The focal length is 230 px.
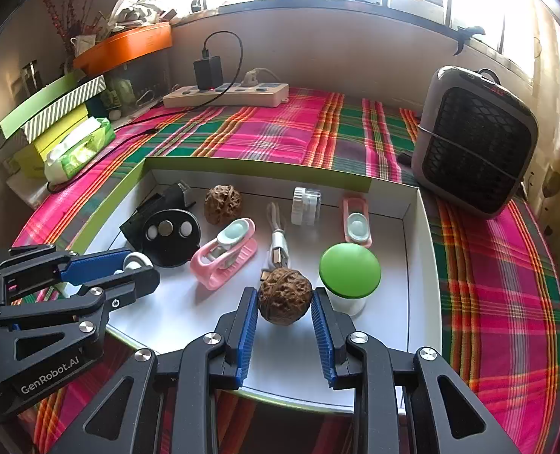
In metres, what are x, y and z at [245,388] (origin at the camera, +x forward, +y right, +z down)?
(0.099, -0.018, 0.084)

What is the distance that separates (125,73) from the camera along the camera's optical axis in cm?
35.6

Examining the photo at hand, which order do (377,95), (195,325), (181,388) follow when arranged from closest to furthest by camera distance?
1. (181,388)
2. (195,325)
3. (377,95)

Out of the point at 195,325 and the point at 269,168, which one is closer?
the point at 195,325

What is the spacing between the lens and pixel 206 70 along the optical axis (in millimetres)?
347

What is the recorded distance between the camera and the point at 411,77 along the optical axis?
0.346 m

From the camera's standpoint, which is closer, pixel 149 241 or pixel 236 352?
pixel 236 352

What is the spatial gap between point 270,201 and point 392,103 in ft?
1.312

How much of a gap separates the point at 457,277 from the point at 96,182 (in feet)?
1.354

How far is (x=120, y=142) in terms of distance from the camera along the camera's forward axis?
31.2 centimetres

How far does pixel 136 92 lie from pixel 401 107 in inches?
24.05

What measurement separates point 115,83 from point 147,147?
0.308 metres

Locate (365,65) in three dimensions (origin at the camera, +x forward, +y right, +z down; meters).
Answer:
(0.367, 0.173, -0.334)

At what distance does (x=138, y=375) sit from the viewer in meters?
0.052

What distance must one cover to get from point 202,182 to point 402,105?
17.32 inches

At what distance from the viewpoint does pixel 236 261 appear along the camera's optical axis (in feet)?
0.491

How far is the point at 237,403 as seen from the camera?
96 millimetres

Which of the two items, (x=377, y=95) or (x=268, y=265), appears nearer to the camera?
(x=268, y=265)

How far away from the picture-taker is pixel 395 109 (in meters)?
0.371

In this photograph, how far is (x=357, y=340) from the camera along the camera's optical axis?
7.5cm

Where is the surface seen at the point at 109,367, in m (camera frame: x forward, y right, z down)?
(0.101, -0.113, 0.091)

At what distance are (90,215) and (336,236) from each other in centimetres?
25.7

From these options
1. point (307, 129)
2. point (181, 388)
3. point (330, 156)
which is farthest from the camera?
point (307, 129)
